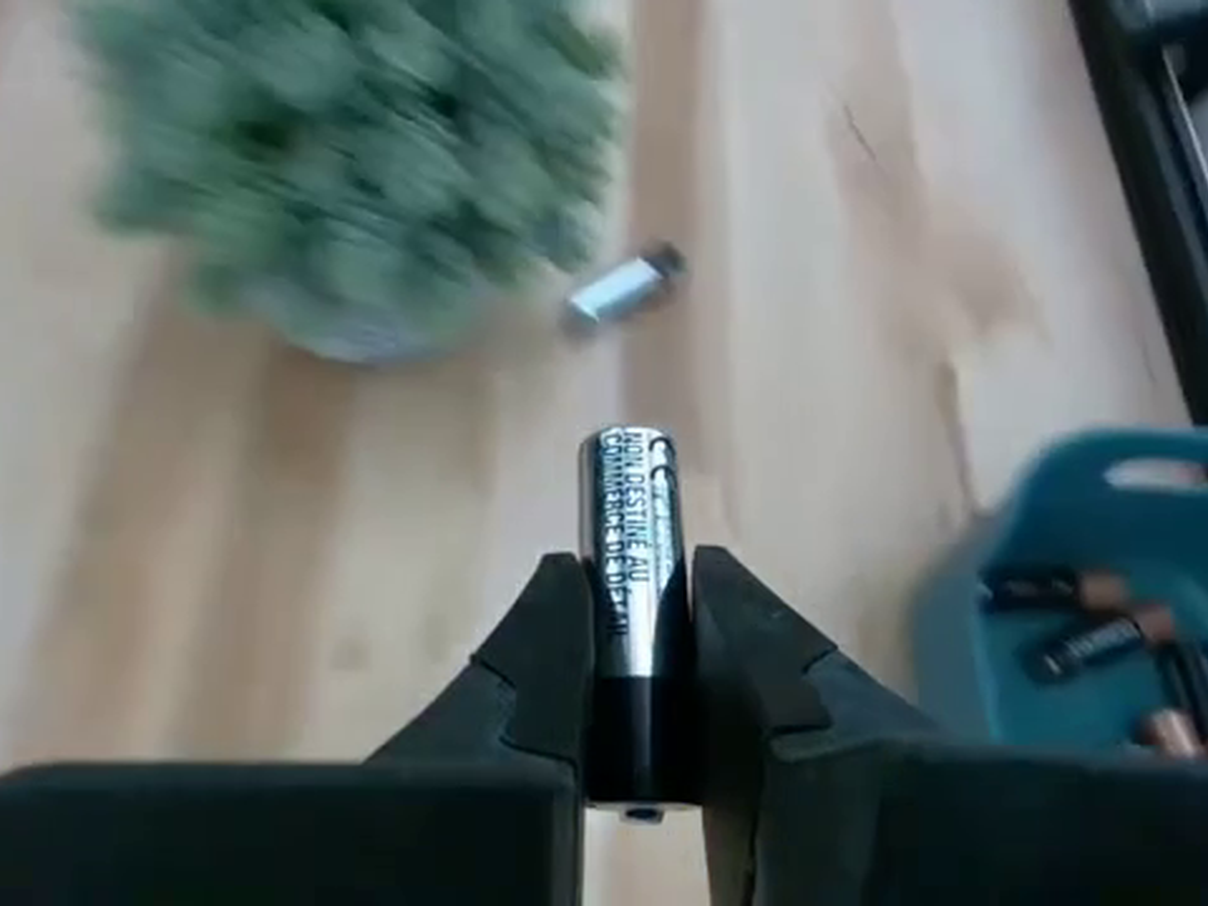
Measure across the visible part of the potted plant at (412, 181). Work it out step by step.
Actual size ≈ 13.6 cm
Edge pixels: (106, 181), (607, 181)
Size in the image = 607 - 106 = 501 px
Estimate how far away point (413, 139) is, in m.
0.186
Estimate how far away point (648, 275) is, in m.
0.306
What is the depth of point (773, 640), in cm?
7.8
